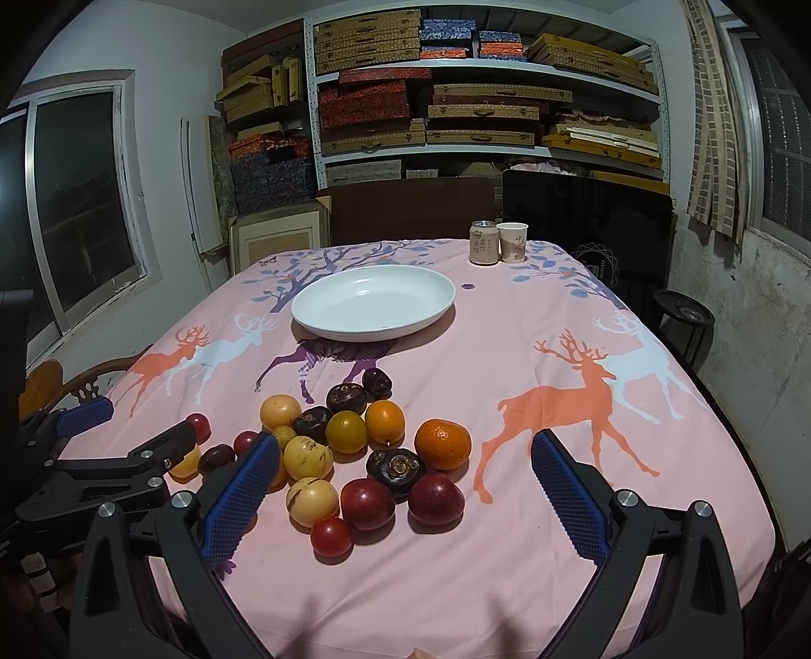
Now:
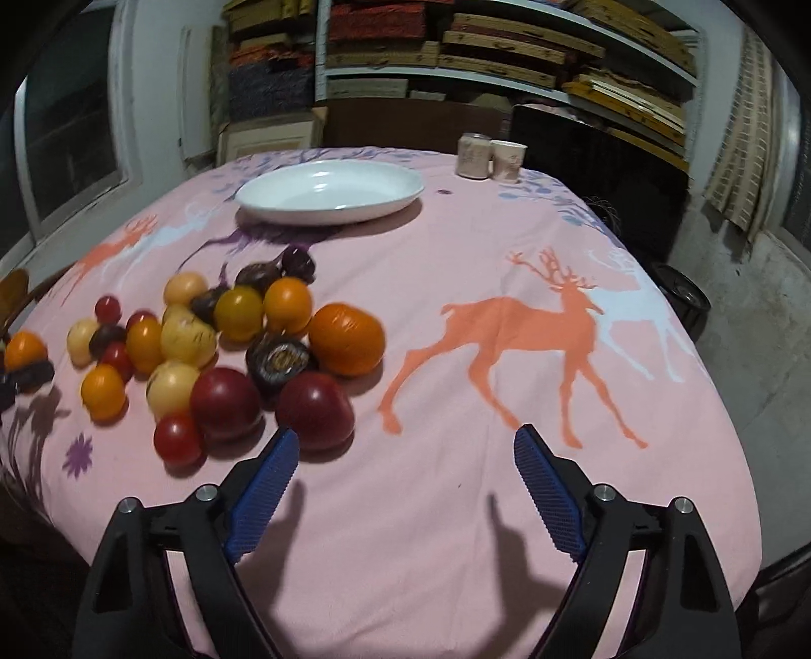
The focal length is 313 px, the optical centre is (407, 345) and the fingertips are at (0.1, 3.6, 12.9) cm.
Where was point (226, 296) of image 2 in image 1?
[334, 420]
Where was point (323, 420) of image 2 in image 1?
[449, 504]
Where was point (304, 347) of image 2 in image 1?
[413, 454]
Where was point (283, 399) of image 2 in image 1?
[414, 495]
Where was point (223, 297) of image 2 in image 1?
[331, 422]
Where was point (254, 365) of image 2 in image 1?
[379, 473]
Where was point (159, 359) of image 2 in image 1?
[286, 476]
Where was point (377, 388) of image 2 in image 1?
[468, 474]
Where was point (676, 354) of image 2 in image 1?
[676, 395]
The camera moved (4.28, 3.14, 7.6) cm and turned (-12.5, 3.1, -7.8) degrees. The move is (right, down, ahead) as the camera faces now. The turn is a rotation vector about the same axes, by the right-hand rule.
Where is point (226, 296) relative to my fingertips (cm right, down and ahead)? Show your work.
In image 1: (334, 420)
Lens distortion: too large to triangulate
Estimated depth ≈ 18.7 cm
Right of the camera ≈ -12.5 cm
Down from the camera ≈ -3.4 cm
From the fingertips = (right, down, depth) − fingertips = (-12.5, -3.4, 18.7) − (0.1, 3.6, 12.9) = (-12.6, -7.0, 5.8) cm
Would the fingertips close on that exact spot? no
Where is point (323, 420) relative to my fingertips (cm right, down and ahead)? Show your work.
In image 1: (449, 504)
Lens distortion: large, but it mostly cancels out here
With the camera's turn undone = (449, 504) rotated by (12.5, -3.1, 7.8) degrees = (414, 428)
Disparity in x = 414 − 323 = 91 px
Pixels from centre = 414 − 407 = 7 px
Depth = (focal length × move right − pixels from centre × move ahead) ÷ disparity = (313 × 4.28 − 7 × 7.6) ÷ 91 = (1339.64 − 53.2) ÷ 91 = 1286.44 ÷ 91 = 14.1 cm
Right of the camera ≈ -4.0 cm
Down from the camera ≈ 3.5 cm
From the fingertips = (right, down, depth) − fingertips = (-4.0, 3.5, 14.1) − (0.1, 3.6, 12.9) = (-4.1, -0.1, 1.2) cm
Would the fingertips close on that exact spot? maybe
